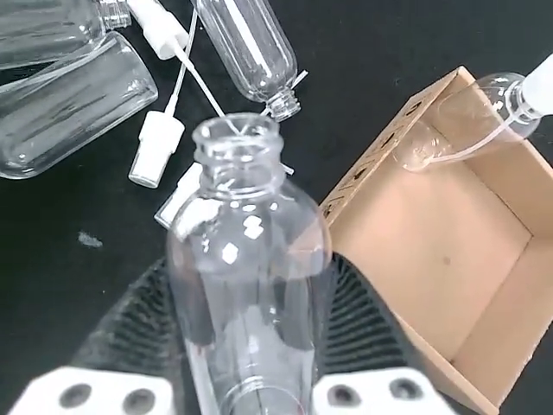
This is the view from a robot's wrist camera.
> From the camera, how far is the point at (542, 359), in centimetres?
Maybe 30.7 cm.
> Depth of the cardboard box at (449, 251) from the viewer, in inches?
About 11.4 in.
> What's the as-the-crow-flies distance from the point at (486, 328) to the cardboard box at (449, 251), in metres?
About 0.059 m.
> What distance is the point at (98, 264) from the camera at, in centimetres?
Its depth is about 23.5 cm.
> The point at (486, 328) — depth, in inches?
Depth: 11.0 in.
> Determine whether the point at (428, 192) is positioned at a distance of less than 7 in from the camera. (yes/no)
No
